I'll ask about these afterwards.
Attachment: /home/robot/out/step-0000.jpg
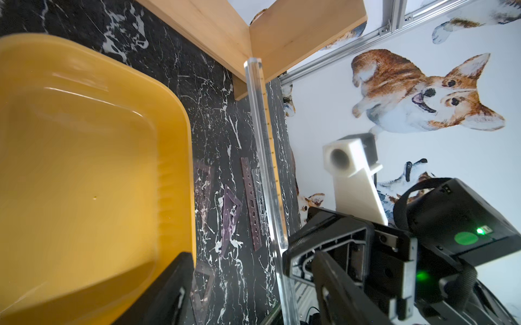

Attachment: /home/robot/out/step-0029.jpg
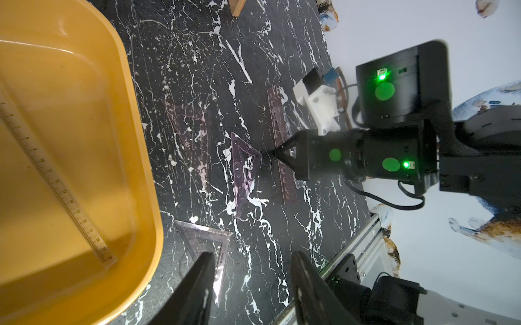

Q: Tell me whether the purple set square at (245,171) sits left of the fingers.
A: yes
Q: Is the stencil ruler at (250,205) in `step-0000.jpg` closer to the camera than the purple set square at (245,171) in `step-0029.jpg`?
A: no
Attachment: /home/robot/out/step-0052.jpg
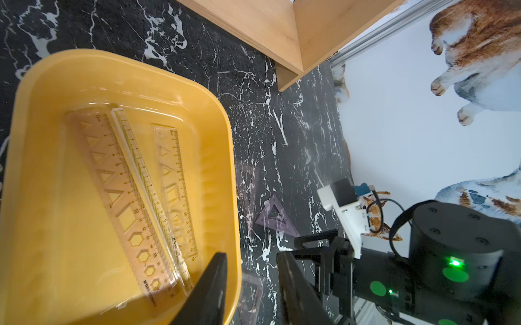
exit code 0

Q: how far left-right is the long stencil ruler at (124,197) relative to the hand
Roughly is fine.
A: 13 cm to the left
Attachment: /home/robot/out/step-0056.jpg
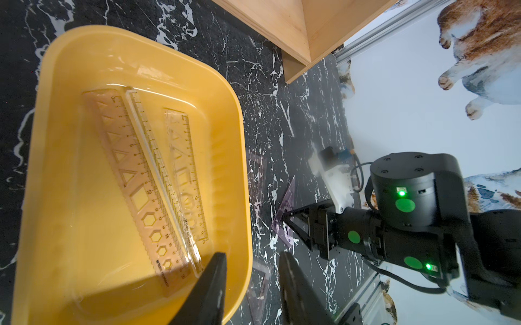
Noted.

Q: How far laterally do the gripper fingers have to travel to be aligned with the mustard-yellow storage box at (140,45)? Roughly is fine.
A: 10 cm to the left
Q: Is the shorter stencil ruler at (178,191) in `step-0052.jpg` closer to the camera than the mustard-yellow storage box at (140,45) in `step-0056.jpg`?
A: no
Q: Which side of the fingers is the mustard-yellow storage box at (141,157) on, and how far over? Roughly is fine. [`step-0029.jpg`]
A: 10 cm to the left
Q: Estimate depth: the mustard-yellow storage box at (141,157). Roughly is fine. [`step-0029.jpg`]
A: about 15 cm
